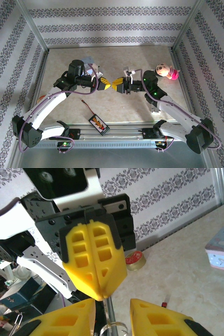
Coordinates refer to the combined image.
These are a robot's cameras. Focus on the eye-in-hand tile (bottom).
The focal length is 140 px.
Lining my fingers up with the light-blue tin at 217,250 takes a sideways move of 29.4cm right.
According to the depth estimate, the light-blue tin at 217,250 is 38.0cm from the camera.
